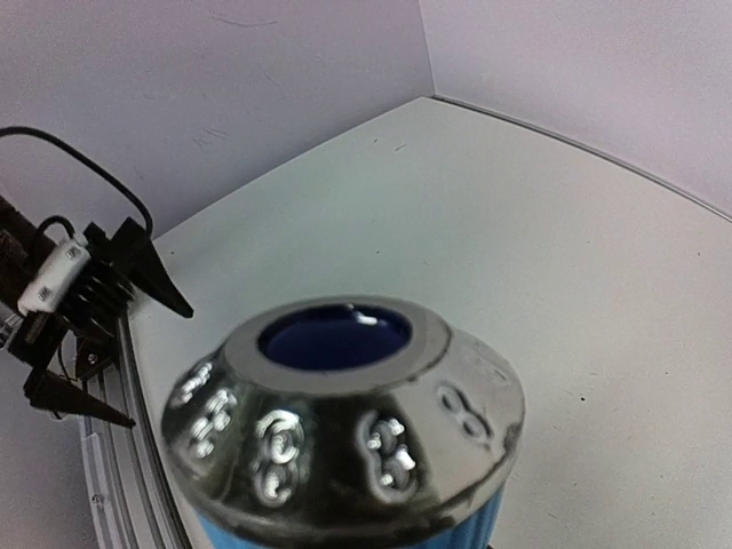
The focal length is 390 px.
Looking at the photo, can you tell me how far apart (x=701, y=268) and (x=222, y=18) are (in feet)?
2.536

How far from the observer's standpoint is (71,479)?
32.1 centimetres

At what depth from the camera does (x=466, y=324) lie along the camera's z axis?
0.372 m

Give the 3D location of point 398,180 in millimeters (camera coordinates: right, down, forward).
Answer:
(62, -144, 581)

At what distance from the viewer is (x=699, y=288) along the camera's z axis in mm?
316

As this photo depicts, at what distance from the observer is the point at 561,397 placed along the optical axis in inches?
11.54

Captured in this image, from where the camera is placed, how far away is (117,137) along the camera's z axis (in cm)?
54.3

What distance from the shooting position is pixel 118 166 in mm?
568

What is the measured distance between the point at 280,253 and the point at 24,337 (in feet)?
1.181

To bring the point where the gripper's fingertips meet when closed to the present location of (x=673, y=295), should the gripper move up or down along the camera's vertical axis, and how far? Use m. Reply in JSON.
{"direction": "up", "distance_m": 0.030}

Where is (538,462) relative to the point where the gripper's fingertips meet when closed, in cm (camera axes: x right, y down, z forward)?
(13.8, 9.4, 16.7)

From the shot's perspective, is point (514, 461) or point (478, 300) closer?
point (514, 461)

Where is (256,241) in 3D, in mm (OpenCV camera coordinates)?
(-145, -48, 555)

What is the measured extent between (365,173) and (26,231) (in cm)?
50.0

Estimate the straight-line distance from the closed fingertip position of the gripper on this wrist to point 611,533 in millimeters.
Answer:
253

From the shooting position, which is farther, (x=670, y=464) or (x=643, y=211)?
(x=643, y=211)

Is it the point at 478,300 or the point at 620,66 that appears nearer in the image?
the point at 478,300

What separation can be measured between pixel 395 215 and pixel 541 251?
198 millimetres

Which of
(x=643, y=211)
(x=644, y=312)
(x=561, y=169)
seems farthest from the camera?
(x=561, y=169)

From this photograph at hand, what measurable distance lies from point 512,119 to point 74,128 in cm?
78.4

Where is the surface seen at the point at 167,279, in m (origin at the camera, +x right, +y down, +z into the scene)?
(-0.137, 0.003, 0.263)

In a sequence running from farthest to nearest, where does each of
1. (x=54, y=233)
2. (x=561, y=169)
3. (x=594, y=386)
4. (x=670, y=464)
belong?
(x=54, y=233) → (x=561, y=169) → (x=594, y=386) → (x=670, y=464)

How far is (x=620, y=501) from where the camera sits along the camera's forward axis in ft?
0.711

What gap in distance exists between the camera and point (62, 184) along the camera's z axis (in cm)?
52.2

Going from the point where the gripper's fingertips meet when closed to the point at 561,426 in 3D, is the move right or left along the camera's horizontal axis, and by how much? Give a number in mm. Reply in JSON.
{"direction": "right", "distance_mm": 163}

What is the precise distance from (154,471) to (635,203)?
644 millimetres

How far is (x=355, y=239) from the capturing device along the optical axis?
0.503 m
